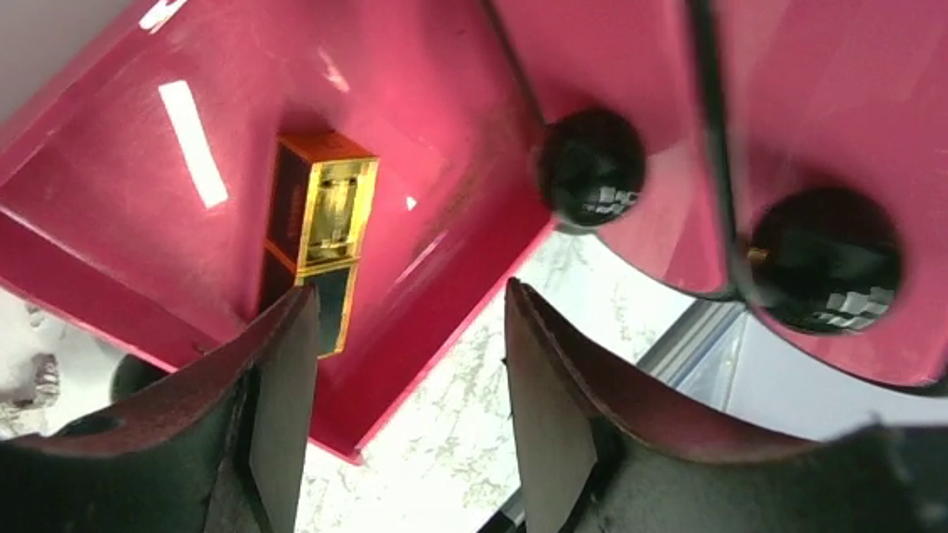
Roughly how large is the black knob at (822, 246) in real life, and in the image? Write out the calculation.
Physical size ~ 3.0 cm
Opposite edges: (811, 189), (840, 333)
Size in pixels = sqrt((840 - 811)**2 + (333 - 189)**2) = 147 px
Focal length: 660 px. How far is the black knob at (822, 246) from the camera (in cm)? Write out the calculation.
Depth = focal length * physical size / size in pixels = 660 * 3.0 / 147 = 13.5 cm
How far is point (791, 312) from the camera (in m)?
0.134
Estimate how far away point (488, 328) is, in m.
0.358
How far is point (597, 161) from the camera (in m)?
0.165
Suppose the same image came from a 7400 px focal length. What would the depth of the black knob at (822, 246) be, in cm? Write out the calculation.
Depth = focal length * physical size / size in pixels = 7400 * 3.0 / 147 = 151.0 cm
